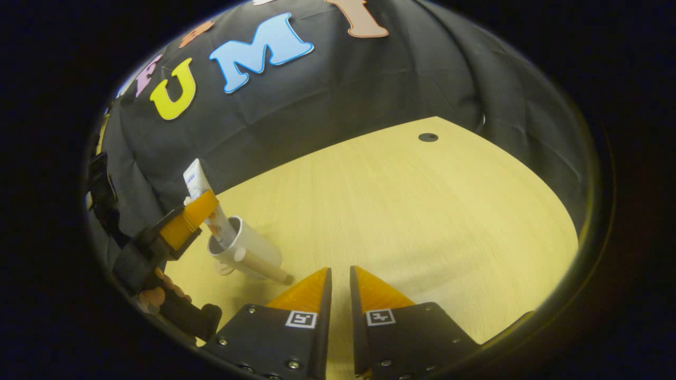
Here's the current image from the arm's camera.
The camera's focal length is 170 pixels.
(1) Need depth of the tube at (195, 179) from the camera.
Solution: 145 mm
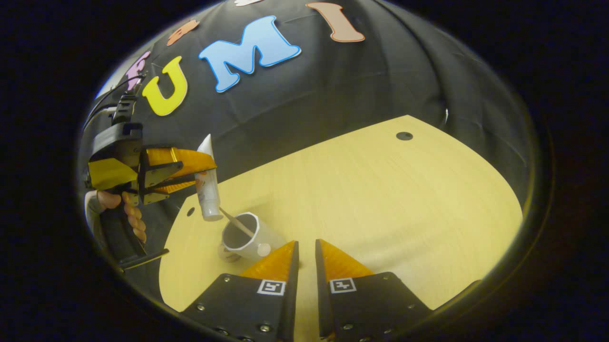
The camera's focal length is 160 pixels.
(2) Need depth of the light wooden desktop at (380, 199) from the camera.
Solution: 269 mm
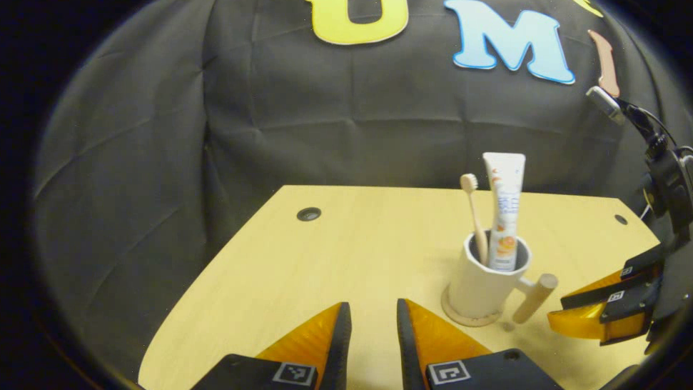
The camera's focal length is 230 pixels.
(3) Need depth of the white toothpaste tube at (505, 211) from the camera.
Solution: 187 mm
